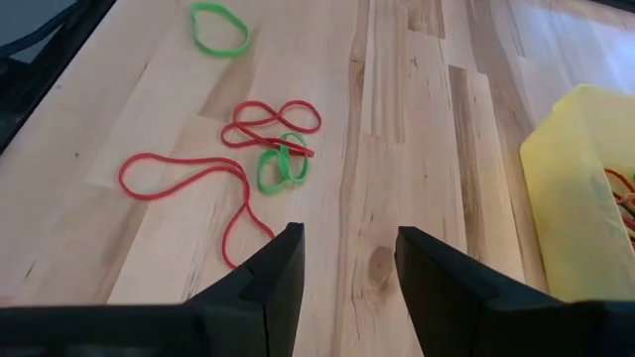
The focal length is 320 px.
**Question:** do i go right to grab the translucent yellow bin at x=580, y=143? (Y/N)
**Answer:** Y.

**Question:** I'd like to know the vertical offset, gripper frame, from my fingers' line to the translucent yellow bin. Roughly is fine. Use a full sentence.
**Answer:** On the wrist cam picture, the translucent yellow bin is away from where the fingers aim, vertically, by 1 mm up.

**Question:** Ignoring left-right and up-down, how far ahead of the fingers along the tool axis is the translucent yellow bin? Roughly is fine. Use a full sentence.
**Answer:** Looking down the gripper's axis, the fingertips are behind the translucent yellow bin by 122 mm.

